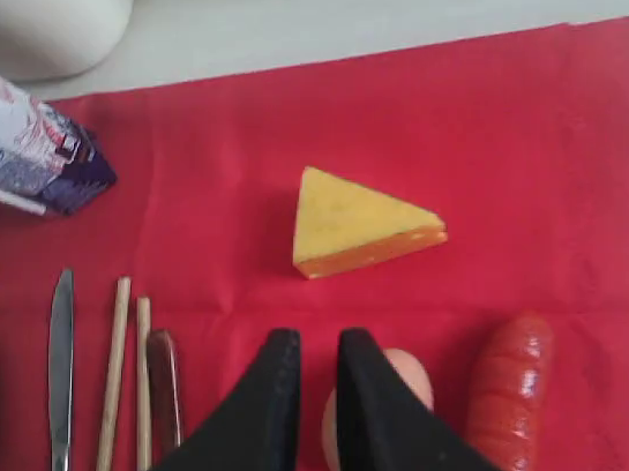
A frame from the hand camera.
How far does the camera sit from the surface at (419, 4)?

0.321 m.

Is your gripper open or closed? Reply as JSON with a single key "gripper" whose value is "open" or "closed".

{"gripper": "open"}

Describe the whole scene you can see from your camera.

A red cloth is spread over a pale surface, with a yellow cheese-like wedge, a reddish sausage-shaped item and a pinkish egg-shaped item on it. On the left are a knife, some thin sticks and part of a purple and white package, with a rounded white object in the top left corner. The dark gripper fingers reach in from the bottom.

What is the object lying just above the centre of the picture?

A yellow wedge that looks like cheese

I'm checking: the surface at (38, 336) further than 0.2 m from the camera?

Yes.

